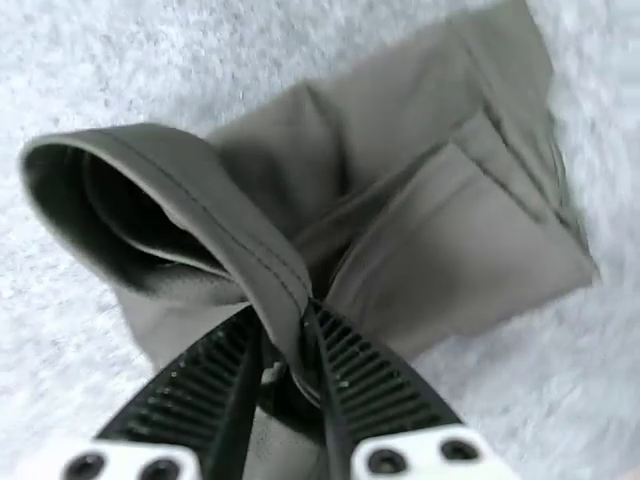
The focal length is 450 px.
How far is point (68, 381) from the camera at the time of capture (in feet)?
0.772

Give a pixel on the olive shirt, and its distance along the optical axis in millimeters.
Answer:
(420, 221), 192 millimeters

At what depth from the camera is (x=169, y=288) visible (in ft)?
0.503

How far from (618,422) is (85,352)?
270 mm

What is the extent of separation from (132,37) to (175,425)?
0.184m

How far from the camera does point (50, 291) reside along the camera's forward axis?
0.228 m

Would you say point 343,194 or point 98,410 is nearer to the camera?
point 343,194

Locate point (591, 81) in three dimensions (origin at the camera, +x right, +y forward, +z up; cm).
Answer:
(12.6, 20.2, 6.8)

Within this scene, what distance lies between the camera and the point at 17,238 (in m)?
0.225

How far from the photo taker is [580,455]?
229 millimetres

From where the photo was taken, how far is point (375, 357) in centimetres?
10.1

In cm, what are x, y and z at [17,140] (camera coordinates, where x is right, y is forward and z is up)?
(-13.8, 21.7, 4.5)

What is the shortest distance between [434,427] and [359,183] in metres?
0.130

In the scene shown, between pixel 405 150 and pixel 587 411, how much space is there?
0.525 ft

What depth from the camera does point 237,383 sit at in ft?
0.314

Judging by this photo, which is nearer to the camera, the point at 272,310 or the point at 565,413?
the point at 272,310

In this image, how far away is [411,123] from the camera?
19.3cm
